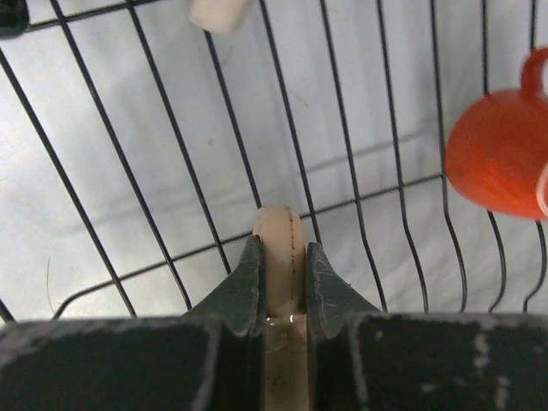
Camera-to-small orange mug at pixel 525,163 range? That's 151 millimeters.
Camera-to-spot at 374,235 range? That's 232 millimeters.
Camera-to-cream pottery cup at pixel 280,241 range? That's 125 millimeters.
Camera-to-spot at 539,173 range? That's 145 millimeters.
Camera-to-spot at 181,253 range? That's 218 millimeters.
